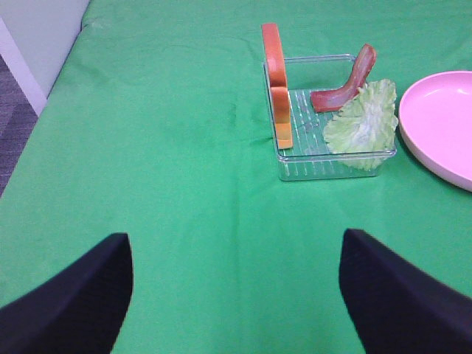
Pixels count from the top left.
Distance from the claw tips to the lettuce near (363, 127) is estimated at three hundred eighty-nine millimetres.
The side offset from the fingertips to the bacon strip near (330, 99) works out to one hundred forty-four millimetres to the right.
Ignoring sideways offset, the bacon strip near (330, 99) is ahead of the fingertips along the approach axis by four hundred twenty-two millimetres.
